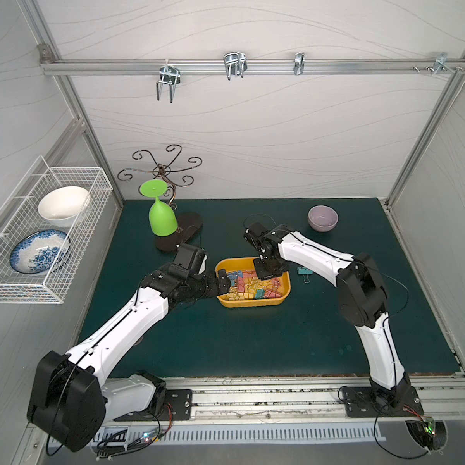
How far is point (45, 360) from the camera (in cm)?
41.1
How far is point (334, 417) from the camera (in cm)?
73.9
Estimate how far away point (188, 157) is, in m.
0.902
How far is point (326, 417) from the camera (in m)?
0.739
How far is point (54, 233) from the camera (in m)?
0.660
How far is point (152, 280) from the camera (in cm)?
57.9
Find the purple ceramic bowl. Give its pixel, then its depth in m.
(322, 218), 1.147 m
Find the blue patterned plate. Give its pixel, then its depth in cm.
(36, 251), 65.9 cm
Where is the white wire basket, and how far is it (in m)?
(39, 241), 0.663 m
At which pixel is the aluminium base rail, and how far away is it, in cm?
(271, 403), 76.4 cm
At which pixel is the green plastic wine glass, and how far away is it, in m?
(163, 221), 0.870 m
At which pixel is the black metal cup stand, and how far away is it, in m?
(188, 224), 1.139 m
